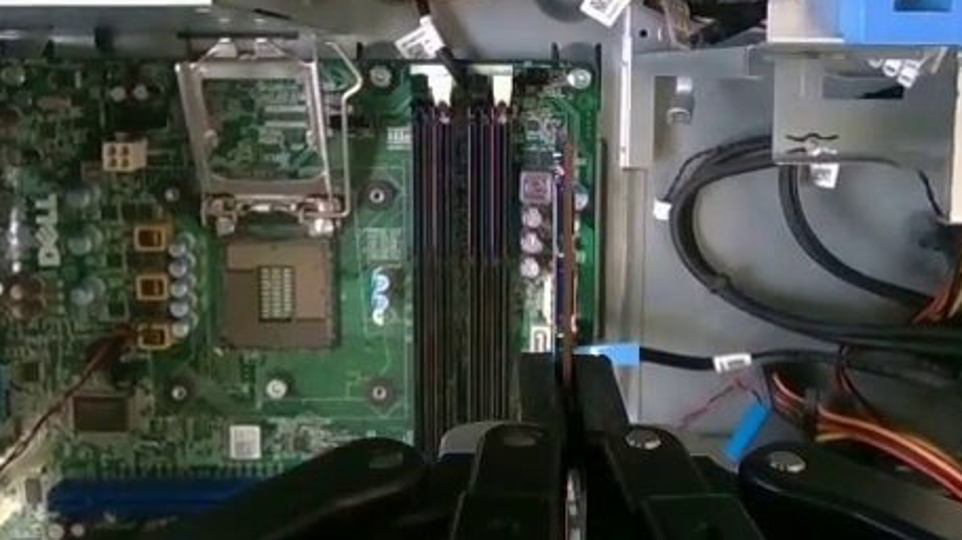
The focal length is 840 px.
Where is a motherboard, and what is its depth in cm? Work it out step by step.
Pixel: (188, 344)
Opposite edges: (1, 328), (600, 276)
Size in the image = sqrt((600 - 1)^2 + (328 - 276)^2) = 601 px
Actual size ≈ 22.5 cm
Depth = focal length * actual size / size in the image = 840 * 22.5 / 601 = 31.4 cm
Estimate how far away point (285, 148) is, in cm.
30.5
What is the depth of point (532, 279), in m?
0.306
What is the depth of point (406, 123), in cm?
30.5
